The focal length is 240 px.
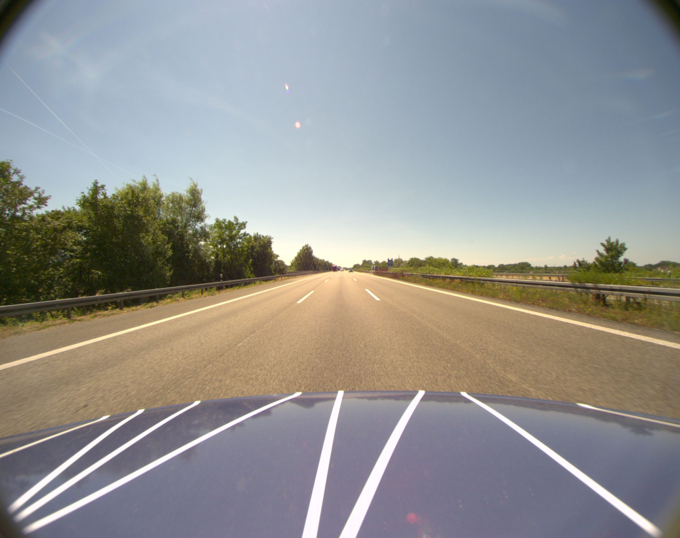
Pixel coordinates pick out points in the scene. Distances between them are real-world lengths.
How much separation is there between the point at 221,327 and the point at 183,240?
1766 cm

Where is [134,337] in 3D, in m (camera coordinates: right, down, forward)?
(-5.57, 1.76, 6.43)

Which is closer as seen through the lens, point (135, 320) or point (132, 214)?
point (135, 320)

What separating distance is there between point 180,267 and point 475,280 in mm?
23905

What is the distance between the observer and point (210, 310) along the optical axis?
10.6m

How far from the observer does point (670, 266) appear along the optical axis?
79.3 ft

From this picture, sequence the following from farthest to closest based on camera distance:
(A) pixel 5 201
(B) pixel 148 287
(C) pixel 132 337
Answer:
(B) pixel 148 287, (A) pixel 5 201, (C) pixel 132 337

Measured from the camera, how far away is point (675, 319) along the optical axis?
5913 millimetres

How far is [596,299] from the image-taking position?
25.5ft

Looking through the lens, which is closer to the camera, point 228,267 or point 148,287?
point 148,287

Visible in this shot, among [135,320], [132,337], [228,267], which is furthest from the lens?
[228,267]

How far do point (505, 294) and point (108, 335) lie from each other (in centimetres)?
1540

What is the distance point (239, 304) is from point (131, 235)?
8.67 m

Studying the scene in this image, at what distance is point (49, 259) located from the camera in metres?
10.6

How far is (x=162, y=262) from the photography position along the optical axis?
16.5m

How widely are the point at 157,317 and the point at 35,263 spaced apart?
6.78 metres

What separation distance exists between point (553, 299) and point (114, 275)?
69.6 feet

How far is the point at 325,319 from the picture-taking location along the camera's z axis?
309 inches

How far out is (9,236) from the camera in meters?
9.65

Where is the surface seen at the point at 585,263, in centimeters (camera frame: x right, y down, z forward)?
(3247, -113, 3178)

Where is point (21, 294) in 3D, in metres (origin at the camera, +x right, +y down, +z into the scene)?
(-13.87, 0.97, 10.34)

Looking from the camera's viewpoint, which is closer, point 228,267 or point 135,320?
point 135,320

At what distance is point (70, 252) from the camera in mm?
14209
